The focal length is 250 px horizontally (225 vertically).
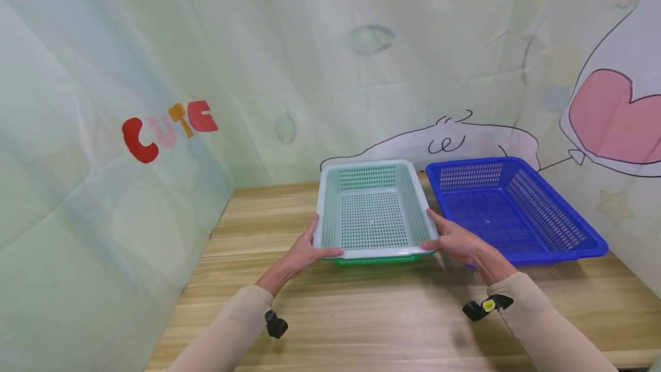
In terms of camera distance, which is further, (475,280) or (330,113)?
(330,113)

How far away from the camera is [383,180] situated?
0.77 metres

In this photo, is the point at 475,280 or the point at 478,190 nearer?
the point at 475,280

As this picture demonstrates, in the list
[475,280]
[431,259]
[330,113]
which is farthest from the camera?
[330,113]

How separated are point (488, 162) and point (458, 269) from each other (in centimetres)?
35.0

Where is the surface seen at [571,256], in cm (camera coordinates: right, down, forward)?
(42.4, 14.2, 46.3)

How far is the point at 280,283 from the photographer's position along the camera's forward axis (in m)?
0.47

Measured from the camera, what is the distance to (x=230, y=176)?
2.795ft

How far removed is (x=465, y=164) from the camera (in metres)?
0.71

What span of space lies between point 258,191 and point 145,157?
1.187ft

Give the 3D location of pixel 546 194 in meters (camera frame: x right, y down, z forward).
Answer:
(0.495, 0.023, 0.609)

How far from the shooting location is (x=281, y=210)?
2.604 ft

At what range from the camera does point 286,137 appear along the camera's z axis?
0.76 m

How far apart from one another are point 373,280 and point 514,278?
0.28 m

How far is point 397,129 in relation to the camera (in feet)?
2.45

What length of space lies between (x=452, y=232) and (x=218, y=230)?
63.4 cm

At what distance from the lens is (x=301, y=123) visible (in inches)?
28.80

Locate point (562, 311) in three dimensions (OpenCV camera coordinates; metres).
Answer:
(0.423, 0.265, 0.480)

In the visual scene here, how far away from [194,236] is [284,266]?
13.26 inches

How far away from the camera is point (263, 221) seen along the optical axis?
0.76 m

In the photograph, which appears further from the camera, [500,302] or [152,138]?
[152,138]

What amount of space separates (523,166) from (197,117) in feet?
2.94

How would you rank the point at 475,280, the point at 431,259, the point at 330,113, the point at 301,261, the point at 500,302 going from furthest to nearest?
1. the point at 330,113
2. the point at 431,259
3. the point at 475,280
4. the point at 301,261
5. the point at 500,302
